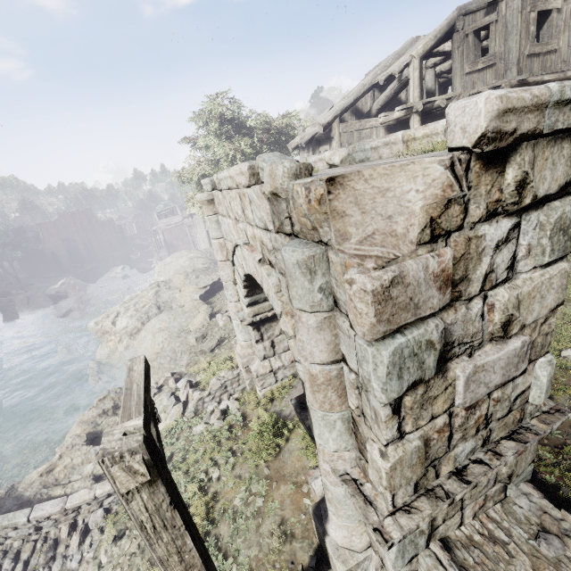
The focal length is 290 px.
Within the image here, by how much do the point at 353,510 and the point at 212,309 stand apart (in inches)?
543

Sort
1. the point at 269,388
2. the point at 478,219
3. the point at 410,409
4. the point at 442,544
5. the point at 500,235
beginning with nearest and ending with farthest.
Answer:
the point at 478,219 → the point at 500,235 → the point at 410,409 → the point at 442,544 → the point at 269,388

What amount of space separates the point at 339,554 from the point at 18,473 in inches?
543

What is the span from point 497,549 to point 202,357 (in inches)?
429

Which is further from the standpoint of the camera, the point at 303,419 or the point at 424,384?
the point at 303,419

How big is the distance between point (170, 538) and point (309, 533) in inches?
155

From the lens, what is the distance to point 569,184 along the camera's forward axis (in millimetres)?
2590

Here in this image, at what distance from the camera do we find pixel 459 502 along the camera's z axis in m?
3.63

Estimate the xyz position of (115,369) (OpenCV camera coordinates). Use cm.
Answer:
(-1046, 519, 1758)

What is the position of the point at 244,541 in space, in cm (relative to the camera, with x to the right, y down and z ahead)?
(-78, 490, 547)

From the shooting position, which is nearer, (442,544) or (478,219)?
(478,219)

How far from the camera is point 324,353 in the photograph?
9.73 ft

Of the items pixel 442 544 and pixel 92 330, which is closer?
pixel 442 544

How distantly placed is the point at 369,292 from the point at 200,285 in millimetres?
19519

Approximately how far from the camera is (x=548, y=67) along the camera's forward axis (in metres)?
10.4

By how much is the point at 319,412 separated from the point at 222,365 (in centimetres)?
814

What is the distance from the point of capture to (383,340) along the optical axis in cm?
229

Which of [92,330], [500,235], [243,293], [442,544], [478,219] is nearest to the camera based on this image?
[478,219]

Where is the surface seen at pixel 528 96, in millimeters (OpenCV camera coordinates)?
(1691, -1312, 1985)

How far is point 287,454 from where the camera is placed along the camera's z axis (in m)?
6.64

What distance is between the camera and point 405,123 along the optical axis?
14.5 meters

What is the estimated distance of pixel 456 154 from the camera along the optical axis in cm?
206

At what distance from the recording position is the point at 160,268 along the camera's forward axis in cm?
3338
